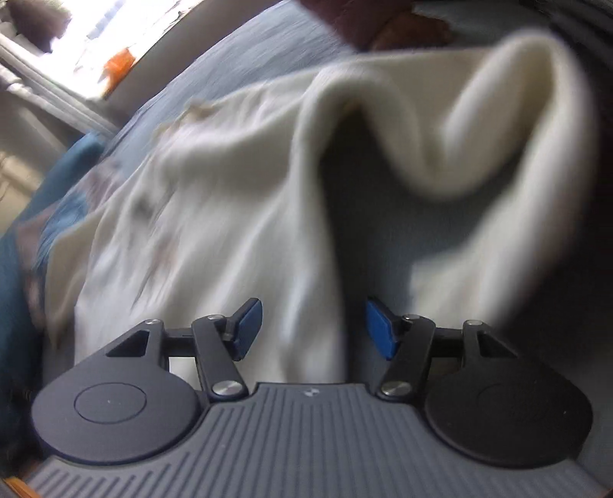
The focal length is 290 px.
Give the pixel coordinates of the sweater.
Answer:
[215, 238]

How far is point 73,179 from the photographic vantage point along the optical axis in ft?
2.409

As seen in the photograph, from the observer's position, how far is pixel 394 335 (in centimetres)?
9.5

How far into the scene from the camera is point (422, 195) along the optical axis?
16.1 cm

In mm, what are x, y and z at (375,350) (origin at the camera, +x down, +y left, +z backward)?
(52, -32, -139)

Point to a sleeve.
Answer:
(479, 134)

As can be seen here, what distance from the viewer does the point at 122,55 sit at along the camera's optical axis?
1.250 metres

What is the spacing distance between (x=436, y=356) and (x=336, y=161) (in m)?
0.157

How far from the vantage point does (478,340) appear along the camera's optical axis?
8.1 centimetres

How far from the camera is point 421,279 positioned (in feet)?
0.464

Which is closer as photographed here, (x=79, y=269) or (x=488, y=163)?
(x=488, y=163)

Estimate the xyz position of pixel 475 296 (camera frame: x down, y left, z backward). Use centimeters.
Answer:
(2.2, -7.6, -11.8)

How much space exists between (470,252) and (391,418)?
0.363ft

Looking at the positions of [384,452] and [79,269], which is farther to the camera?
[79,269]

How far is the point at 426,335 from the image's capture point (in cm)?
8.5

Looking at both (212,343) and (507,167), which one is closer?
(212,343)

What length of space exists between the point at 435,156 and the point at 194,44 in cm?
150.8

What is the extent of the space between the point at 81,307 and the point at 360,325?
0.476m

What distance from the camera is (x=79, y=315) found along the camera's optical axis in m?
0.360
